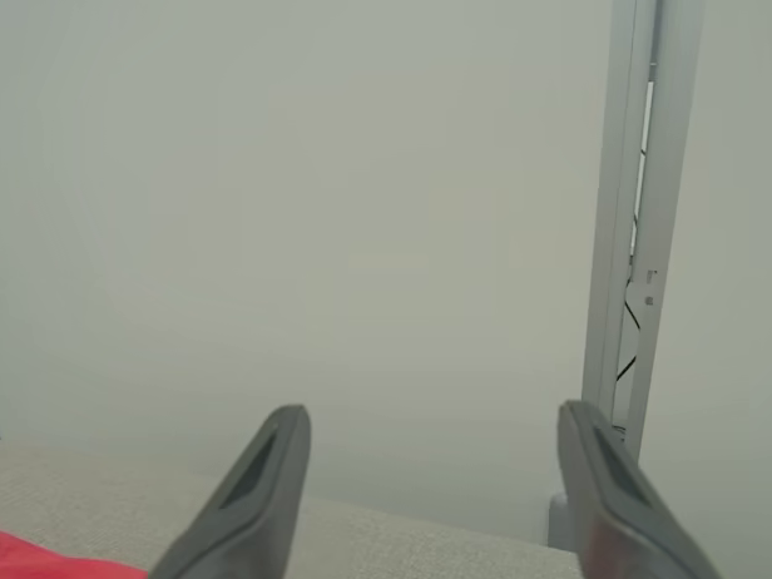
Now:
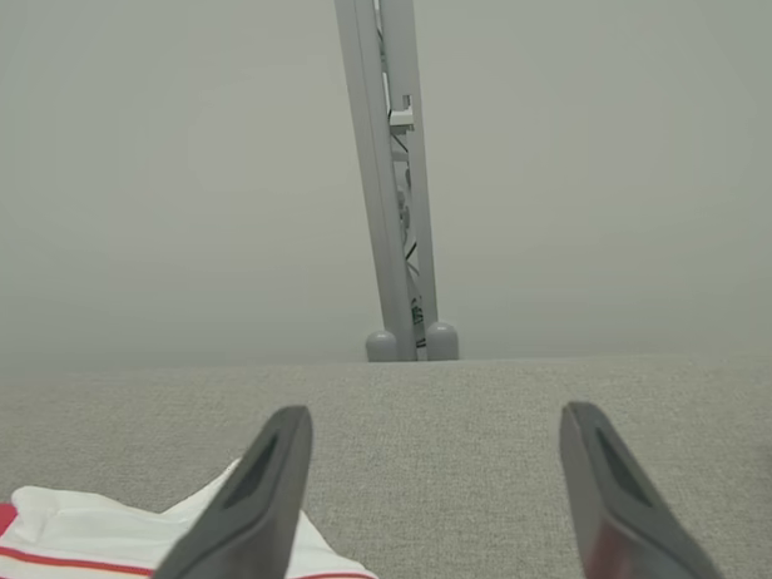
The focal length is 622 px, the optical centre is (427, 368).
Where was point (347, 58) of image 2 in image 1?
[599, 228]
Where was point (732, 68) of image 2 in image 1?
out of view
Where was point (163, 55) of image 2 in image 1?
[421, 202]
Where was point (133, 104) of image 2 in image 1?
[382, 240]
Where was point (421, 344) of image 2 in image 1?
hidden
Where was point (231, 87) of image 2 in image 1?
[477, 239]
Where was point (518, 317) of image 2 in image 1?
[727, 512]
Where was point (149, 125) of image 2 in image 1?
[392, 261]
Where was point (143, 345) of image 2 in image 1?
[331, 454]
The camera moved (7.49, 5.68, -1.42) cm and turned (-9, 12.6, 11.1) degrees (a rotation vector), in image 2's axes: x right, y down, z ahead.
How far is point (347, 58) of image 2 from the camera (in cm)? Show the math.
Match in image 1: (599, 228)
Lens distortion: small
With the camera's turn undone = (599, 228) rotated by (9, -12.6, -11.1) degrees = (424, 109)
Disparity in x = 424 - 347 = 77 px
Pixels from centre = 424 - 427 = -3 px
Depth = (focal length × move right - pixels from centre × move ahead) / disparity = (622 × 7.49 - (-3) × (-1.42)) / 77 = (4658.78 - 4.26) / 77 = 4654.52 / 77 = 60.4 cm
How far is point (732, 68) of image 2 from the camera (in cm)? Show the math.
Match in image 1: out of view, so can't triangulate
Depth ≈ 58.4 cm
